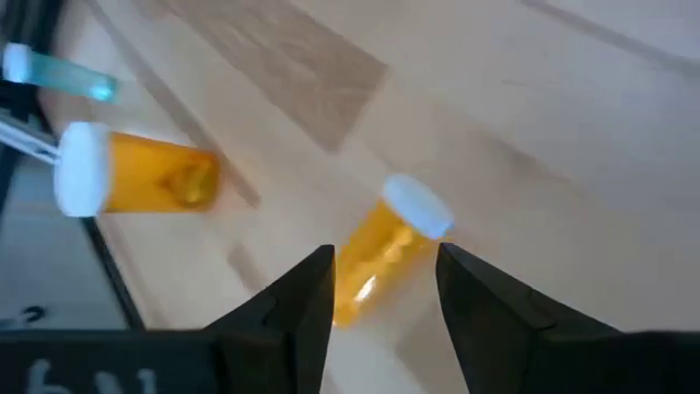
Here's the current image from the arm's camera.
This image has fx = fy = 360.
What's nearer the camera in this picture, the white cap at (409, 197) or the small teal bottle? the white cap
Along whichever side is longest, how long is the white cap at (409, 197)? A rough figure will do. That's around 32 mm.
